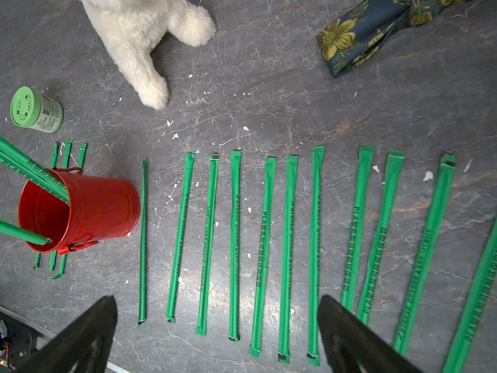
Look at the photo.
### The distance from the gripper fingertips to the red can seen at (100, 209) is what?
237 mm

